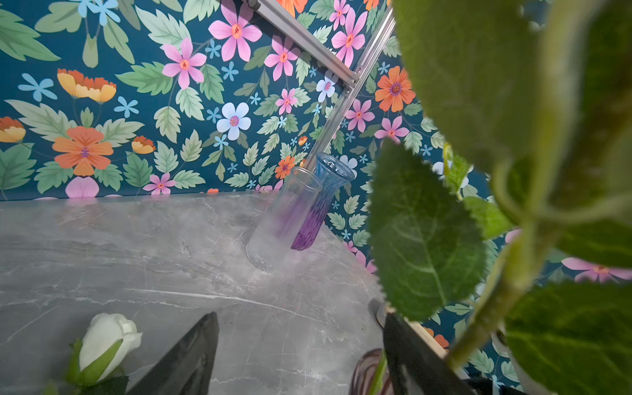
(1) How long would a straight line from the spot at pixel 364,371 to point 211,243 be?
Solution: 0.371 m
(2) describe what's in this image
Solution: A wrist or gripper camera looks over a grey marbled surface with a clear frosted vessel, a two-tone glass vase and a rose, with green leaves close to the lens and floral-patterned walls behind.
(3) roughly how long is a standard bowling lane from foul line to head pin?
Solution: About 18.3 m (60 ft).
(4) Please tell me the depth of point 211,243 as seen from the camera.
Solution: 0.445 m
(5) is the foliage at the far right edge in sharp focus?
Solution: No, it's blurry, very close to the lens.
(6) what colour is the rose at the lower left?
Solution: The rose is white.
